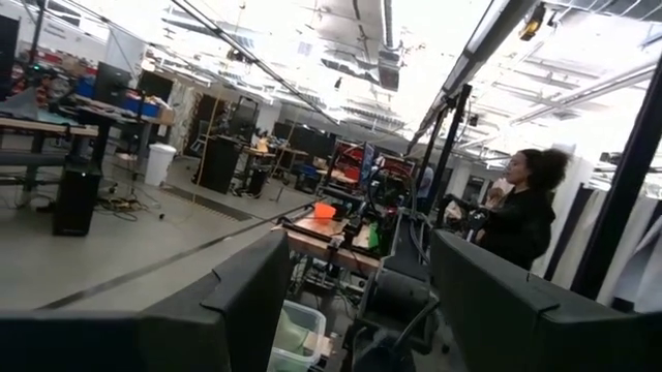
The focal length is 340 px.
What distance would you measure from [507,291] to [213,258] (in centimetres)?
361.9

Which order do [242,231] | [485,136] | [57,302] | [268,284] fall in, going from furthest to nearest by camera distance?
[485,136], [242,231], [57,302], [268,284]

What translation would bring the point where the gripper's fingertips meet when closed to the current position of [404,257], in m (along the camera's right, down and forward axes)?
(0.086, 0.073, 0.338)

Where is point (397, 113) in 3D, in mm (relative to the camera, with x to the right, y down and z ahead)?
(1131, -1326, 5865)

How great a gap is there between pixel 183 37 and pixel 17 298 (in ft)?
16.629

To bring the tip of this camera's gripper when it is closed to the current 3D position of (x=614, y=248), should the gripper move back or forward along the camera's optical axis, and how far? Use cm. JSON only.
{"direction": "forward", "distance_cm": 50.4}

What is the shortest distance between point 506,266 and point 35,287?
115.11 inches

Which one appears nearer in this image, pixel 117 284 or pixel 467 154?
pixel 117 284

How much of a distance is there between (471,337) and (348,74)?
6.086 metres

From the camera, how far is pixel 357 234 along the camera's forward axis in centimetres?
206.5

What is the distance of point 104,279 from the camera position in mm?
2475

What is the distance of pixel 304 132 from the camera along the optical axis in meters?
6.201

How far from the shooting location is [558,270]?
3397 mm

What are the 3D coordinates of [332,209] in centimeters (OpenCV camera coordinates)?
(-0.4, 15.1, 248.8)

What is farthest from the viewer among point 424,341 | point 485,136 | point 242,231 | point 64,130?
point 485,136

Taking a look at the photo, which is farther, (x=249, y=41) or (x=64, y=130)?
(x=249, y=41)

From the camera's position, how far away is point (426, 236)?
0.531 metres

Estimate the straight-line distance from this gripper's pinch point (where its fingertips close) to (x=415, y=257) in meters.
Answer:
0.371

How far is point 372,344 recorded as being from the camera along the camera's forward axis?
319 millimetres

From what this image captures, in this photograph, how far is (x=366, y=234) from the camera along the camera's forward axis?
6.977 ft

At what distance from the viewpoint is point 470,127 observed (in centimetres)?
557.2

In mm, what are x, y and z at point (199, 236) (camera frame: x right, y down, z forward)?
(-1549, 547, 3862)

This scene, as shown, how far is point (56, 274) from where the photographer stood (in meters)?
2.354

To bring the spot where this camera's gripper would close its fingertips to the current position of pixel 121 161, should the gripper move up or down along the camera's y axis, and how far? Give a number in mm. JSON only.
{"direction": "up", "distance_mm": 444}

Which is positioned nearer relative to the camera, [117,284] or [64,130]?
[117,284]

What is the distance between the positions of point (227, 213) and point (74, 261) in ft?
8.259

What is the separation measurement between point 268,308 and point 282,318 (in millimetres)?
637
